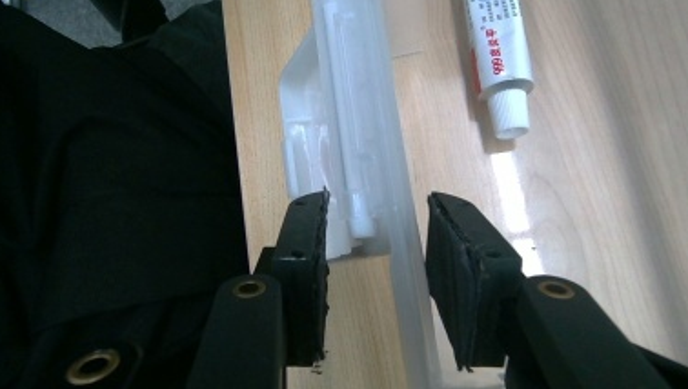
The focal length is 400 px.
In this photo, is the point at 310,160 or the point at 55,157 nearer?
the point at 310,160

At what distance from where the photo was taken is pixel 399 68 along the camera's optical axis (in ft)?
0.61

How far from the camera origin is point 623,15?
172 mm

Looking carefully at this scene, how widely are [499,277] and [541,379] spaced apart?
0.056 feet

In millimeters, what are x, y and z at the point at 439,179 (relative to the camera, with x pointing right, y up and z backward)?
(42, 7, -173)

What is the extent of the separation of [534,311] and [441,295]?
2.8 cm

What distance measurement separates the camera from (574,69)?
17.1cm

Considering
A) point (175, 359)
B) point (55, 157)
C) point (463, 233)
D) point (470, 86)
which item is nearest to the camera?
point (175, 359)

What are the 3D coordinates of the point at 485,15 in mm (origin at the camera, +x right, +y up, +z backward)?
(58, 74, -163)

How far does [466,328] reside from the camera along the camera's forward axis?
0.08 meters

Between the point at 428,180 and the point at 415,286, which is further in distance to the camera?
the point at 428,180

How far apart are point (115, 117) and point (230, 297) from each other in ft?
0.60

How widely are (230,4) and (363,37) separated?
0.519 feet

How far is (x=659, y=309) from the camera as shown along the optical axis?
0.491 feet

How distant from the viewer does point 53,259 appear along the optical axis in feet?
0.62

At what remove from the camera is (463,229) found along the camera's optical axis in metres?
0.08

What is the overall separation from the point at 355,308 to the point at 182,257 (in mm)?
98

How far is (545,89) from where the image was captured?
17.2cm

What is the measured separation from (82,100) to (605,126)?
25.1 centimetres

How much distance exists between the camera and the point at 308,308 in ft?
0.24

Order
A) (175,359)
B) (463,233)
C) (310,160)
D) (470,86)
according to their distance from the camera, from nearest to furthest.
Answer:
(175,359)
(463,233)
(310,160)
(470,86)

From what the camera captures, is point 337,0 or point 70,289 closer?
point 337,0

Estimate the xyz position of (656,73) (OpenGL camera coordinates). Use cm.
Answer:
(13.1, 5.1, -16.5)
